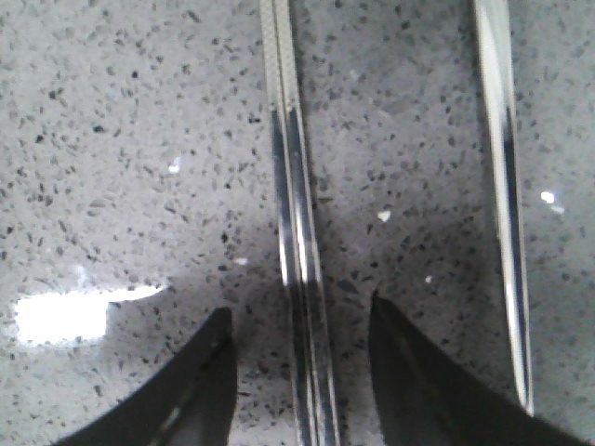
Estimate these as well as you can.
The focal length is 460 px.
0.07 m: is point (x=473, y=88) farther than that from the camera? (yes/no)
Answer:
yes
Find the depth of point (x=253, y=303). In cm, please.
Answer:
about 12.7 cm
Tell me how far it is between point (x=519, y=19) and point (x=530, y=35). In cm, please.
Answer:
about 0.5 cm
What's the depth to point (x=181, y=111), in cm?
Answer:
about 12.2 cm
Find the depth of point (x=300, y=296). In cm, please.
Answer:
about 12.6 cm
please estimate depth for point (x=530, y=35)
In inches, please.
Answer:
about 4.9 in
